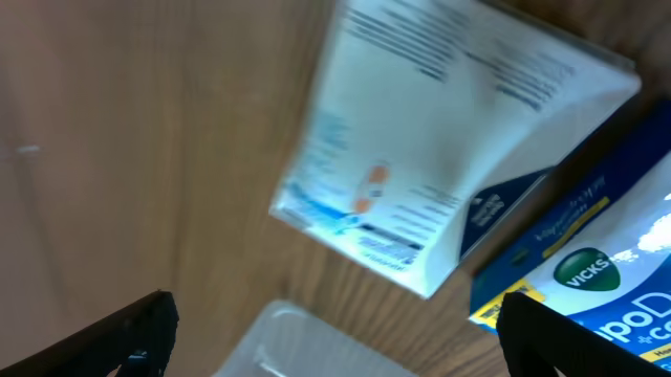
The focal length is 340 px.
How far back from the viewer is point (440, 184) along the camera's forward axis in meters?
0.12

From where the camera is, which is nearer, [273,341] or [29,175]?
[273,341]

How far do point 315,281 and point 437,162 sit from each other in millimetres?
142

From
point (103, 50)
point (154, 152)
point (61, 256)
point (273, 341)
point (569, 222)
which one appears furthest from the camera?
point (61, 256)

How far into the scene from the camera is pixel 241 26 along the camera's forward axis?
157 mm

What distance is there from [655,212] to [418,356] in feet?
0.56

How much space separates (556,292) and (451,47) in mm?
101

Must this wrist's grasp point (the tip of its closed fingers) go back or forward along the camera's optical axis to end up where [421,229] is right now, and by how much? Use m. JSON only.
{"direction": "forward", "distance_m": 0.038}

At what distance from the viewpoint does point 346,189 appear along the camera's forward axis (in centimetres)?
13.1

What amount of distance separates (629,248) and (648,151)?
0.03 metres

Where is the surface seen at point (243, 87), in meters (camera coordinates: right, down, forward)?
(-0.045, -0.051, 0.172)

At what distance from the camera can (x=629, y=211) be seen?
0.11m

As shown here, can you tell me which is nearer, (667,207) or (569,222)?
(667,207)

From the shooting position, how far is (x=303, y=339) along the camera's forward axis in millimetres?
240

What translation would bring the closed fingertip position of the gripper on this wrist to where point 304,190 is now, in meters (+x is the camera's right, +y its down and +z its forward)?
(-0.011, -0.034, 0.043)

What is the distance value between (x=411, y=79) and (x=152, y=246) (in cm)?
26.2

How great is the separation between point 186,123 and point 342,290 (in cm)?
14.2

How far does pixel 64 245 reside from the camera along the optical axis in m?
0.34

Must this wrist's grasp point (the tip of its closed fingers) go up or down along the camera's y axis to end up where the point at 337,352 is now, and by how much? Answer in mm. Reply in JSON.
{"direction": "down", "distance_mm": 80}

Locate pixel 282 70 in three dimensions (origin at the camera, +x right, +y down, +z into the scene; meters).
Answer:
(-0.024, -0.055, 0.160)

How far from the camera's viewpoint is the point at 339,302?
0.754 feet

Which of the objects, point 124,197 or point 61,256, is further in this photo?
point 61,256

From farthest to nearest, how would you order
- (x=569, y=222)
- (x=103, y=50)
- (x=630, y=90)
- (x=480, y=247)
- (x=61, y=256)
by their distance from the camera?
(x=61, y=256), (x=103, y=50), (x=480, y=247), (x=569, y=222), (x=630, y=90)

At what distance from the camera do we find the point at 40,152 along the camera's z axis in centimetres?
27.2

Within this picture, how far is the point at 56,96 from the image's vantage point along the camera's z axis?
0.23 metres

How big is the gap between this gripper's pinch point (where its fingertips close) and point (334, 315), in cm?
15.4

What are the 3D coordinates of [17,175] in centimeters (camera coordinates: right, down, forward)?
(-28.4, -1.1, 30.3)
